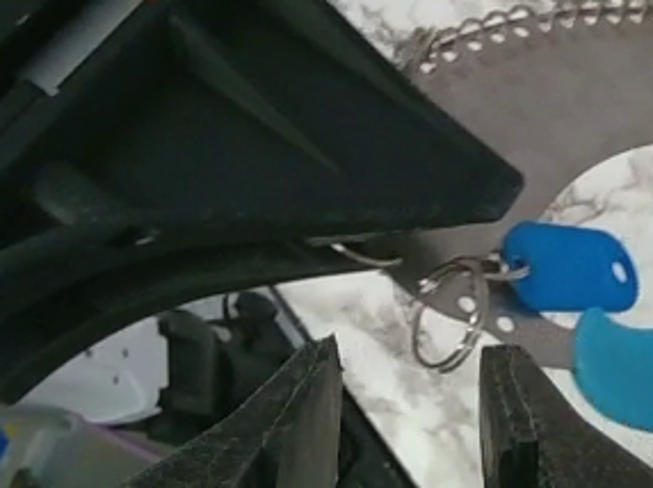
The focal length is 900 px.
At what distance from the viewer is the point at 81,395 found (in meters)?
0.556

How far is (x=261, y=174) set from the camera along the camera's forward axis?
182 millimetres

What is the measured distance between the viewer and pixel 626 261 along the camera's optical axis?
201 mm

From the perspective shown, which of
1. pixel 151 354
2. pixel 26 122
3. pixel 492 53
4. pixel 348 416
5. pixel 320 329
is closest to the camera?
pixel 26 122

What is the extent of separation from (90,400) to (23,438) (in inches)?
21.56

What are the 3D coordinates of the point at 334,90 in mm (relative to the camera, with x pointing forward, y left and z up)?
(189, -2, 32)

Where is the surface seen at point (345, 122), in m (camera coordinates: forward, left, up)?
(0.187, -0.004, 0.025)

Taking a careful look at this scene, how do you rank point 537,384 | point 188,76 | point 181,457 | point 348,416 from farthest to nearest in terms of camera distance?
point 348,416 → point 188,76 → point 537,384 → point 181,457

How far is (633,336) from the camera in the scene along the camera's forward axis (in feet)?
0.627

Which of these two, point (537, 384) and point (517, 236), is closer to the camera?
point (537, 384)

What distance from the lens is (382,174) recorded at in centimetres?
18.4

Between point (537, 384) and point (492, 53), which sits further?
point (492, 53)

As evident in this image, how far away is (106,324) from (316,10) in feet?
0.278

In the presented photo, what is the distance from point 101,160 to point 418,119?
64 mm

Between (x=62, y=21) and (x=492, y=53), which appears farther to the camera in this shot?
(x=492, y=53)

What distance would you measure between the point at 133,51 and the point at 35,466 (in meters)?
0.937

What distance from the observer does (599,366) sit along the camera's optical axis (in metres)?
0.190

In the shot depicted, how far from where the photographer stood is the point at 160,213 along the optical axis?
169 millimetres

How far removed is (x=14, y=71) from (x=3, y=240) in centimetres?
3.2

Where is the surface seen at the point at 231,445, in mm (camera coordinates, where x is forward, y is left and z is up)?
(98, 10, -22)

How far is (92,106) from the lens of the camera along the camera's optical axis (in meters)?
0.173

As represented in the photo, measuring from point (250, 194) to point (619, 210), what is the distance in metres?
0.389

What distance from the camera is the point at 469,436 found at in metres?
0.577
